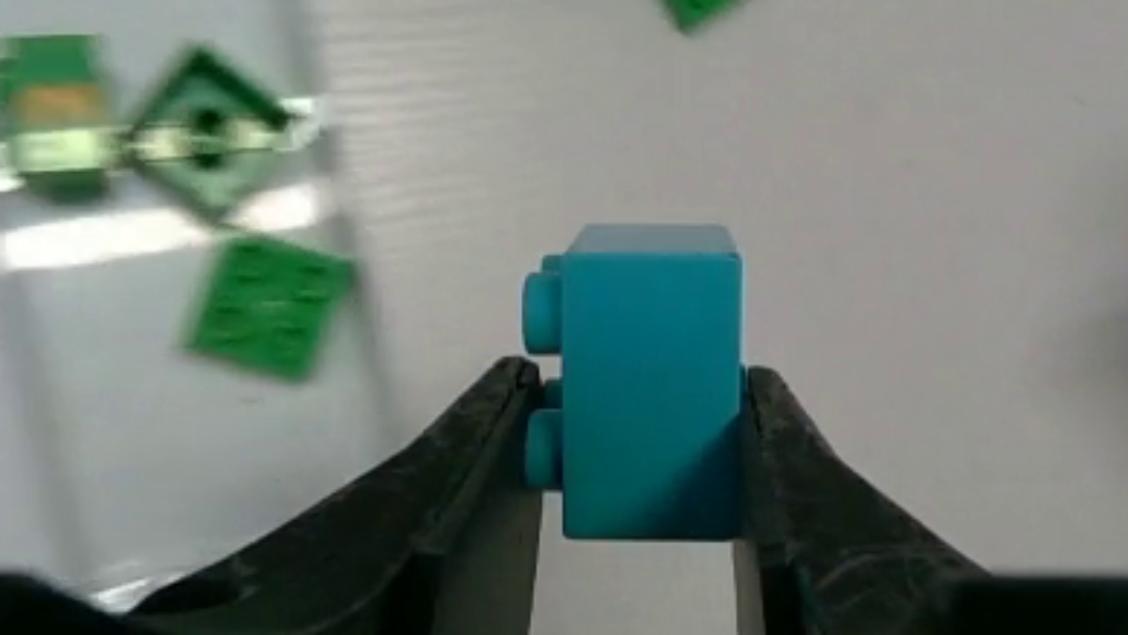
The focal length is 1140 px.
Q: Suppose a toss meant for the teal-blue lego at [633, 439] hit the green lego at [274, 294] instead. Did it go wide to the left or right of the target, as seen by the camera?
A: left
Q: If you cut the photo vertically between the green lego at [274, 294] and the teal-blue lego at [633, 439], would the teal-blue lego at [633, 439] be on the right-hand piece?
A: yes
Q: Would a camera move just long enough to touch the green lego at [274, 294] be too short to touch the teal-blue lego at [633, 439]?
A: no
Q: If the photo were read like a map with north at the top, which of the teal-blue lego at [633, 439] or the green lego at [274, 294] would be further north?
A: the green lego
